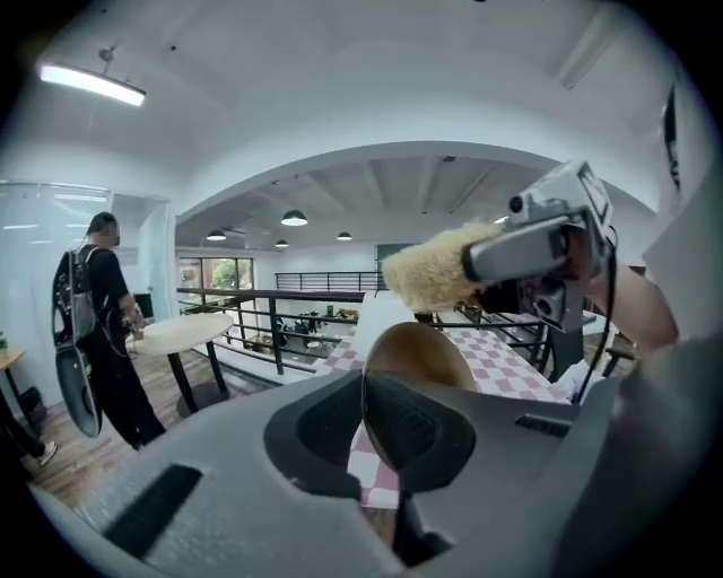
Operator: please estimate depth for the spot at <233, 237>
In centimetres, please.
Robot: approximately 466.8 cm
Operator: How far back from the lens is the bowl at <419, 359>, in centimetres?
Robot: approximately 14.3 cm
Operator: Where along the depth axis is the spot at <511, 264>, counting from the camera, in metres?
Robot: approximately 0.079 m
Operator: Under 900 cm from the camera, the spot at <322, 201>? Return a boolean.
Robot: true
